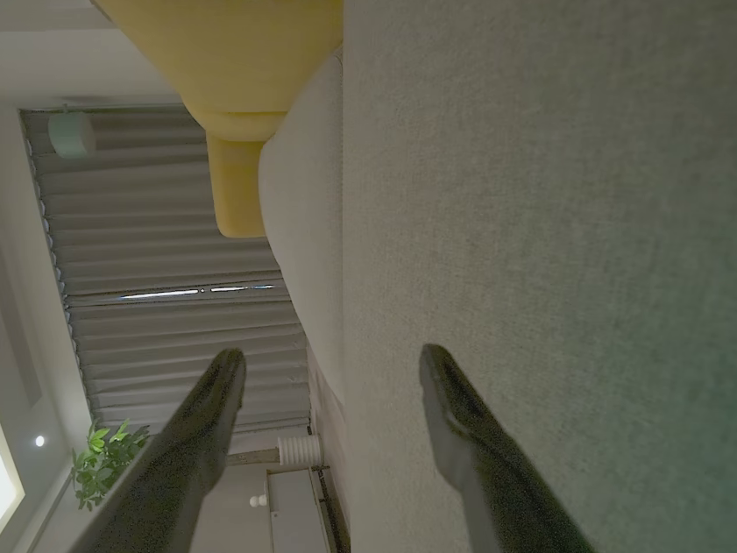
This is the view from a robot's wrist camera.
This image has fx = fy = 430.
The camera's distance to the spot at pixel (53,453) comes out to 3.32 m.
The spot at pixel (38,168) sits 3.14 m from the camera.
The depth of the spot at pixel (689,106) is 0.09 m.
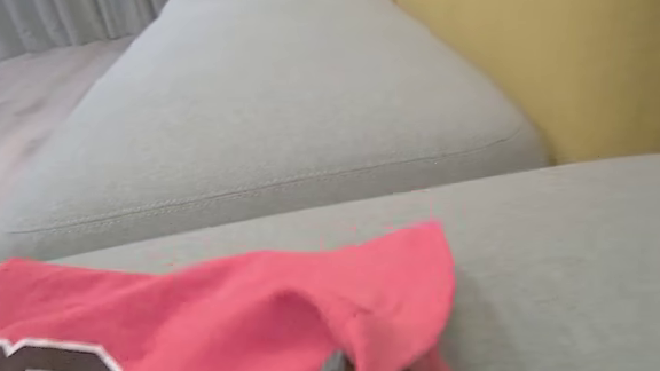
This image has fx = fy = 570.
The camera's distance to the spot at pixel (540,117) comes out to 0.61 m.
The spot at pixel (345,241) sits 0.32 m from the camera.
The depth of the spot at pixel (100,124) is 0.67 m.
